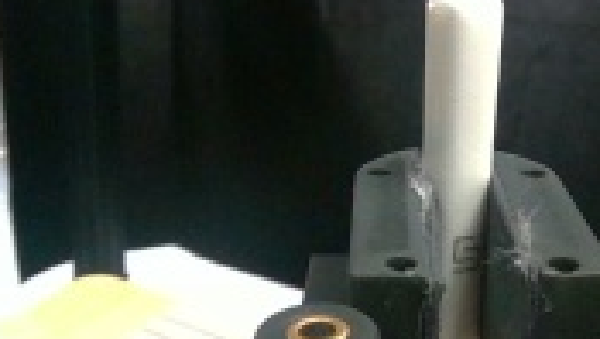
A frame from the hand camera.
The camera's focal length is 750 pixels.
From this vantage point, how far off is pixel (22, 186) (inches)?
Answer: 59.7 inches.
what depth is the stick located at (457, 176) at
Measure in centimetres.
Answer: 9.7 centimetres.
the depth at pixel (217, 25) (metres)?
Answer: 1.503 metres.
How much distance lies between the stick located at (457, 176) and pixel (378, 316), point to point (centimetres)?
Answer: 2.6 centimetres.
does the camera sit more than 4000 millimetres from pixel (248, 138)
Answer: No.
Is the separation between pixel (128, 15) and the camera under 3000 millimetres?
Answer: Yes.
